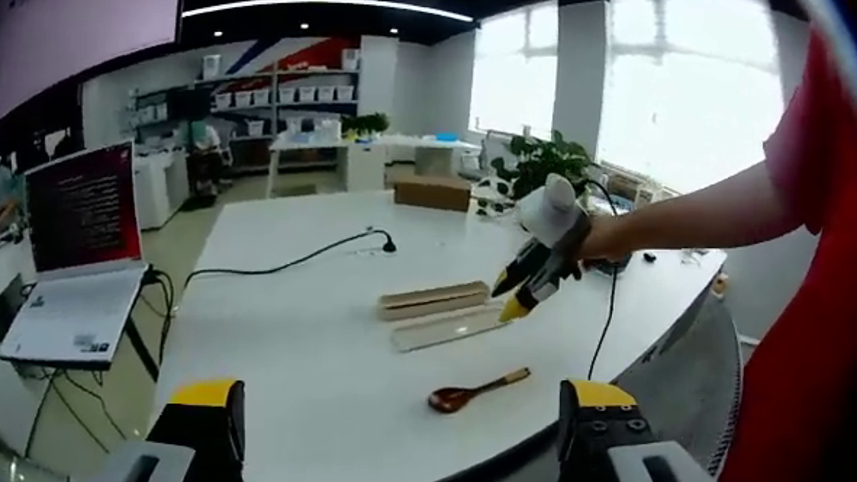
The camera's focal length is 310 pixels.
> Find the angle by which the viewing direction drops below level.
24°
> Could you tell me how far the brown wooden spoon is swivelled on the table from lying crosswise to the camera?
19°
